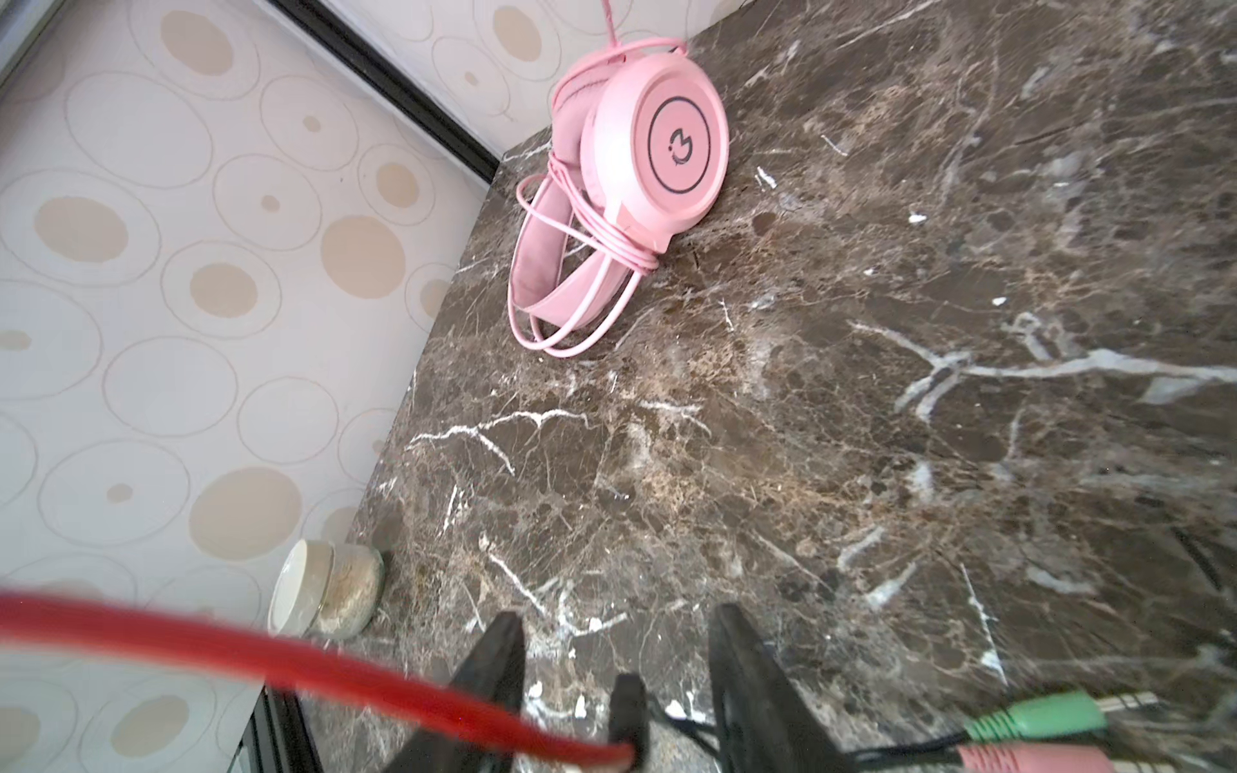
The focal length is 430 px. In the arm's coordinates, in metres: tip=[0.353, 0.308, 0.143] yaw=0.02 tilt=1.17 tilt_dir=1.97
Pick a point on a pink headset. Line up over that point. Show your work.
Pink headset: pixel (638, 130)
Where the gripper would land: (821, 647)
Offset right in the image ≈ -0.013 m
Offset up in the image ≈ 0.247 m
Image right, in the arm's axes = (cos(yaw), sin(yaw)) = (cos(0.02), sin(0.02)) = (1.000, 0.020)
Image up, in the arm's axes = (-sin(yaw), cos(yaw)) = (-0.020, 1.000)
Move = offset right × image right + offset up × image up = -0.013 × (1.000, 0.020) + 0.247 × (-0.020, 1.000) = (-0.018, 0.247) m
Goal = tip + move = (0.353, 0.308) + (-0.018, 0.247) = (0.335, 0.555) m
Length of the move = √((-0.018)² + 0.247²) = 0.248 m
Already lined up (within 0.02 m)? 0.248 ≥ 0.02, so no
